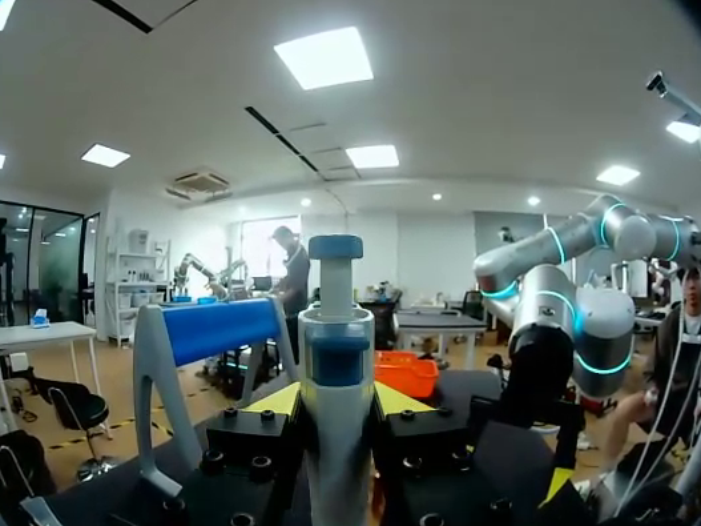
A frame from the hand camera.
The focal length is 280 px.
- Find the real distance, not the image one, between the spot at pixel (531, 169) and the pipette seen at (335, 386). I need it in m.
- About 4.335 meters.
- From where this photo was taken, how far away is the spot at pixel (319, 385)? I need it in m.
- About 0.090 meters.
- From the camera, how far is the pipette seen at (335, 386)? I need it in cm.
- About 9.0 centimeters.
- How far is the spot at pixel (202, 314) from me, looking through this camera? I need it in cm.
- About 31.9 centimeters.
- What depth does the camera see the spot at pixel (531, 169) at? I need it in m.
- About 3.274 meters.
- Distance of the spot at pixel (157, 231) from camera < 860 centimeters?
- Yep.
